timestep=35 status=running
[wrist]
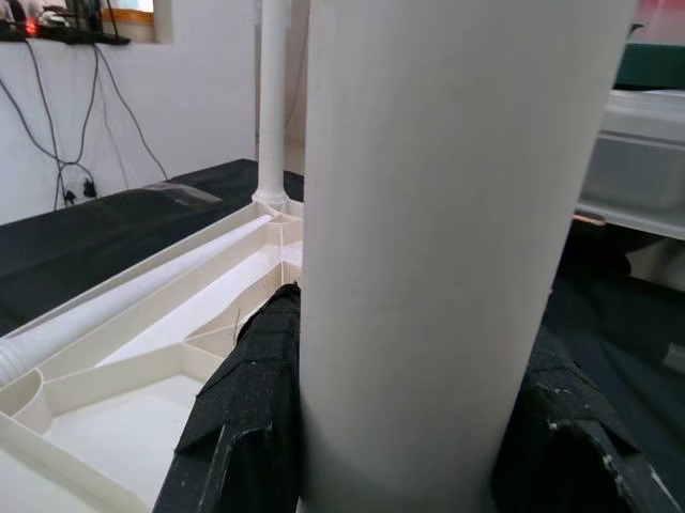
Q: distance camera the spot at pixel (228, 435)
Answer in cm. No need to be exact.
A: Approx. 6cm
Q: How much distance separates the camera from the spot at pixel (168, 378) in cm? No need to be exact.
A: Approx. 35cm
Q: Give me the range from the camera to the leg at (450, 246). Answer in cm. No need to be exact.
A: Approx. 5cm
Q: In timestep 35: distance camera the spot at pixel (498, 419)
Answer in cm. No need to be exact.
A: Approx. 6cm
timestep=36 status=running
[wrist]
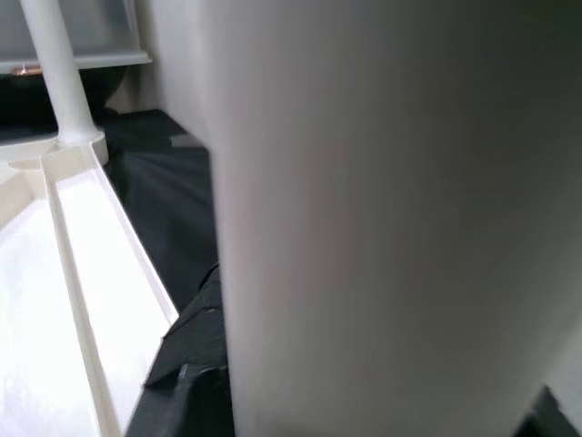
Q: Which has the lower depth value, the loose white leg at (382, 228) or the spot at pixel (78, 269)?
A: The loose white leg at (382, 228)
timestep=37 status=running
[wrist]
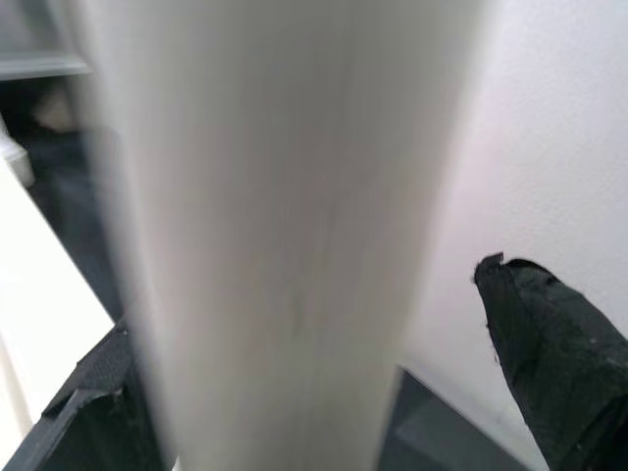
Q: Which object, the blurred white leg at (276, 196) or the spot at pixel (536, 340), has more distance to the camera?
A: The spot at pixel (536, 340)
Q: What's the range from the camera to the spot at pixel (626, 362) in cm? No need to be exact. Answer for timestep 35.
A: Approx. 44cm
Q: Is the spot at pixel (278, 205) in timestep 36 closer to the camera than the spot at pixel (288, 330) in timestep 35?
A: Yes
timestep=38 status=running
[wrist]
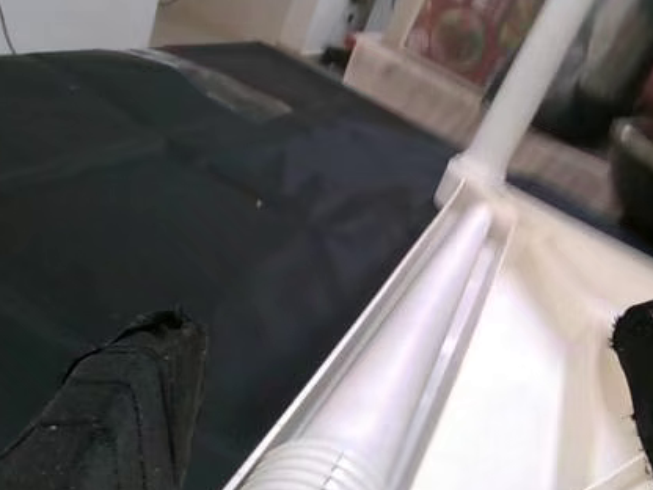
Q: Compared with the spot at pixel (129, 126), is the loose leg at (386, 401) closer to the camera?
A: Yes
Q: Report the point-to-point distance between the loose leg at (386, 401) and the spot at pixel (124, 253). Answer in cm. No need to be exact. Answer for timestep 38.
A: Approx. 15cm
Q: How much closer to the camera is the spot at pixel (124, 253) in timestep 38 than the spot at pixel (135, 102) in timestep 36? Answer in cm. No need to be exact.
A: 38cm
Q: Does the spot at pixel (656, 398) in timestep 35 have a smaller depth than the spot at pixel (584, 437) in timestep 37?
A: No
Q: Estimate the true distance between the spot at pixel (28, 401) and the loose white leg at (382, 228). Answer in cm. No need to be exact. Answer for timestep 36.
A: Approx. 20cm
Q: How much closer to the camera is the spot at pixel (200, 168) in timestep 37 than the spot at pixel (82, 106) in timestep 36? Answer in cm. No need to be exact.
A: 38cm
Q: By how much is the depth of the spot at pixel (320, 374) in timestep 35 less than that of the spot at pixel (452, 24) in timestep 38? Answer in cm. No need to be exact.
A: 95cm
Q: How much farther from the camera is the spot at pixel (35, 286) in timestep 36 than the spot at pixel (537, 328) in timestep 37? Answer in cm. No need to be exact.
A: 16cm
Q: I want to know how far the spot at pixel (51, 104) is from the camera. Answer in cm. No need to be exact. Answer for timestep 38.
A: Approx. 42cm
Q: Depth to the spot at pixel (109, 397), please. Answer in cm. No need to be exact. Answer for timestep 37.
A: Approx. 6cm
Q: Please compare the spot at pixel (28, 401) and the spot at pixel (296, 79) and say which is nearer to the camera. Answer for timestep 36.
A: The spot at pixel (296, 79)
